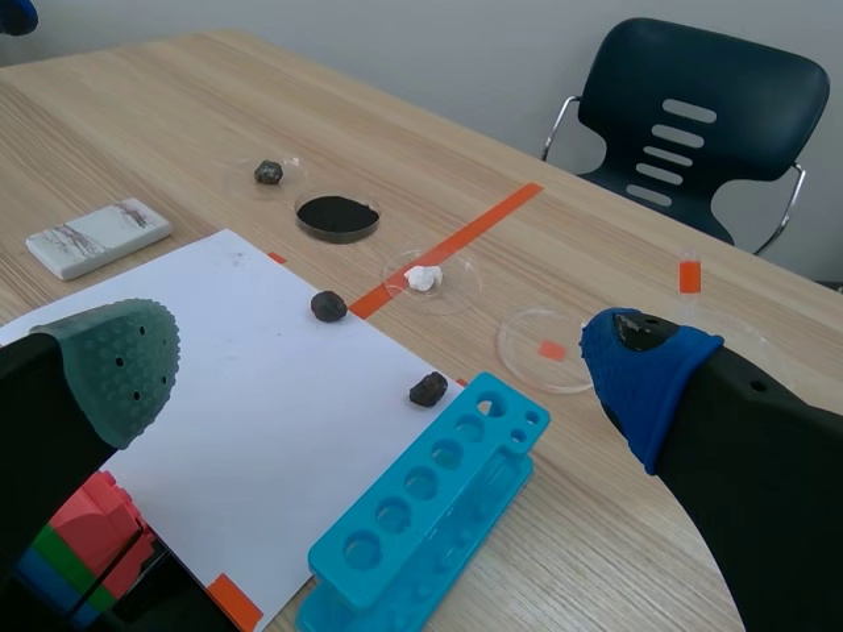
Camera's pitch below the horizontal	44 degrees
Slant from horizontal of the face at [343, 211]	1 degree
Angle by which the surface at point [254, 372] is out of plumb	90 degrees
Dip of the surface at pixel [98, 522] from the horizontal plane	60 degrees
